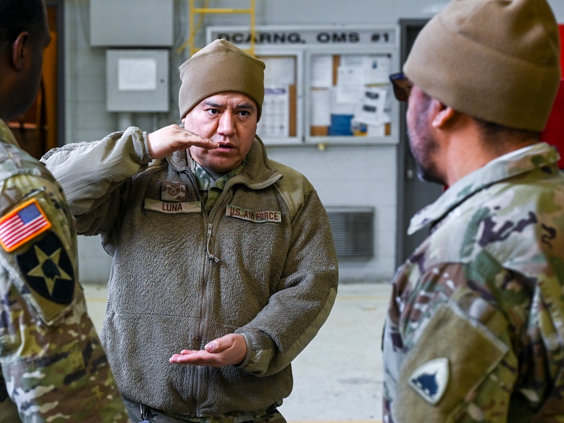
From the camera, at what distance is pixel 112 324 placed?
174 centimetres

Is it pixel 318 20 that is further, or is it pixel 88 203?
pixel 318 20

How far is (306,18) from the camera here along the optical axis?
19.8 feet

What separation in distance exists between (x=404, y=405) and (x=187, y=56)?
5388 mm

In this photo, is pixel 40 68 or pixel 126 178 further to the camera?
pixel 126 178

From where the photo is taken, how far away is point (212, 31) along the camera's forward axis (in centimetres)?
599

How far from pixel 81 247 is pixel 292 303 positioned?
472 centimetres

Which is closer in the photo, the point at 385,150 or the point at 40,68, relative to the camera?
the point at 40,68

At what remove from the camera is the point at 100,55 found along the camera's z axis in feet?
19.8

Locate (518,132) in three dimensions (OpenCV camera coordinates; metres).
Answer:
(0.36, -0.12, 1.09)

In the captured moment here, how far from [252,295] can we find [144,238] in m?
0.30

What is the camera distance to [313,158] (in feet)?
20.3

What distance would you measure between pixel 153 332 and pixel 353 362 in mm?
2863

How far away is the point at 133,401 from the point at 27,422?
0.69 metres

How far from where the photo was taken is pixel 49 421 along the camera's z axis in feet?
3.41

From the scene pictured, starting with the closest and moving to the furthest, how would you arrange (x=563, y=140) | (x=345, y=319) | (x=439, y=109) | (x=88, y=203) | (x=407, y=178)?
1. (x=439, y=109)
2. (x=88, y=203)
3. (x=563, y=140)
4. (x=345, y=319)
5. (x=407, y=178)

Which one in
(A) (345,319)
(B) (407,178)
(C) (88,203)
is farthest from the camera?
(B) (407,178)

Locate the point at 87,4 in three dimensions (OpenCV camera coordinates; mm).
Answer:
(-1661, -1769, 5992)

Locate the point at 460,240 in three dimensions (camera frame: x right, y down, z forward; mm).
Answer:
(254, 42, 1006)

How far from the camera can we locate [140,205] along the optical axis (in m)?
1.73

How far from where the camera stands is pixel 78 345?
3.55 feet

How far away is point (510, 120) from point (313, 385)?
3.12 m

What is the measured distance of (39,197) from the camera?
3.45ft
